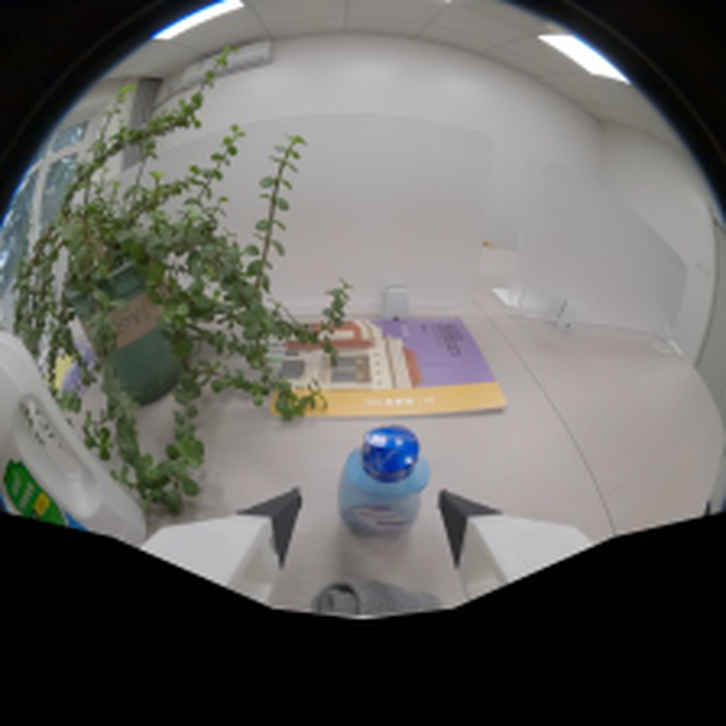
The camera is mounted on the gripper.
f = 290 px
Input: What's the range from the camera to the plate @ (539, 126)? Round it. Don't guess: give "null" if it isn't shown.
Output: null
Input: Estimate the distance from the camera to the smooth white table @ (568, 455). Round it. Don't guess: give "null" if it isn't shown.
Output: Close to 0.23 metres.
